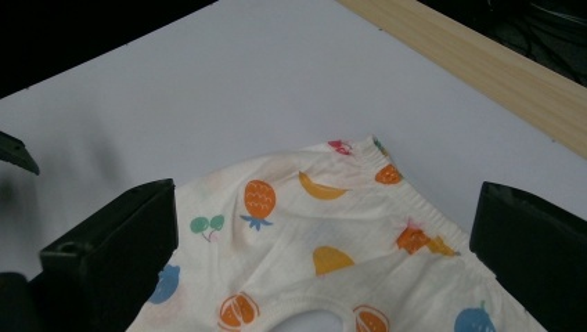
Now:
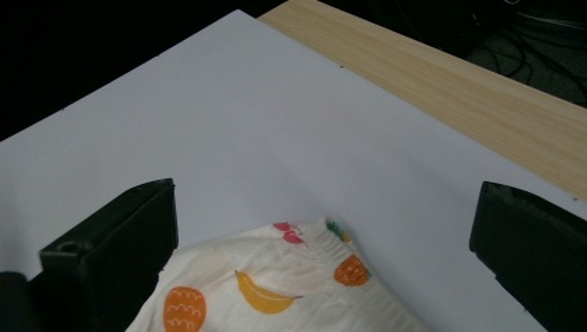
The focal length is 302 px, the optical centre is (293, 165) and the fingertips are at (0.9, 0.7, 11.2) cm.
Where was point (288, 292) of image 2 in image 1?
[341, 187]
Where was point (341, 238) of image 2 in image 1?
[382, 152]
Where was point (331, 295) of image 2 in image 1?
[373, 189]
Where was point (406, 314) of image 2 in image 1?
[426, 202]
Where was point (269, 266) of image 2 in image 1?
[326, 169]
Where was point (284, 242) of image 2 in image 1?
[337, 154]
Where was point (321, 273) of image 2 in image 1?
[365, 176]
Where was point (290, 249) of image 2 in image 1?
[341, 159]
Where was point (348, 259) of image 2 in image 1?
[386, 167]
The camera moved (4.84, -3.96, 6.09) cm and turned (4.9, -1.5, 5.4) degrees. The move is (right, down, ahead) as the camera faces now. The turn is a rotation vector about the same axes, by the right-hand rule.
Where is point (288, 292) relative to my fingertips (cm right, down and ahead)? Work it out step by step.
In image 1: (341, 187)
Lens distortion: small
With the camera's turn undone = (341, 187) rotated by (-4.9, 1.5, -5.4) degrees = (353, 208)
Shift in y = 208 - 292 = -84 px
Pixels from centre = 208 - 165 = 43 px
Depth = (focal length × move down - pixels from centre × move ahead) / shift = (302 × (-3.96) - 43 × 6.09) / (-84) = (-1195.92 - 261.87) / (-84) = -1457.79 / (-84) = 17.4 cm
Right of the camera = (x - centre x) × depth / focal length = (288 - 293) × 17.4 / 302 = -0.3 cm
Down from the camera = (y - centre y) × depth / focal length = (292 - 165) × 17.4 / 302 = 7.3 cm
Offset = (right, down, depth) - fingertips = (-0.3, 7.3, 17.4) - (0.9, 0.7, 11.2) = (-1.2, 6.6, 6.2) cm
Between the fingers? no
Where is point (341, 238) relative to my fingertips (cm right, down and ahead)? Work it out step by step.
In image 1: (382, 152)
Lens distortion: small
With the camera's turn undone = (382, 152) rotated by (-4.9, 1.5, -5.4) degrees = (390, 169)
Shift in y = 169 - 238 = -69 px
Pixels from centre = 169 - 165 = 4 px
Depth = (focal length × move down - pixels from centre × move ahead) / shift = (302 × (-3.96) - 4 × 6.09) / (-69) = (-1195.92 - 24.36) / (-69) = -1220.28 / (-69) = 17.7 cm
Right of the camera = (x - centre x) × depth / focal length = (341 - 293) × 17.7 / 302 = 2.8 cm
Down from the camera = (y - centre y) × depth / focal length = (238 - 165) × 17.7 / 302 = 4.3 cm
Offset = (right, down, depth) - fingertips = (2.8, 4.3, 17.7) - (0.9, 0.7, 11.2) = (1.9, 3.6, 6.5) cm
Between the fingers? no
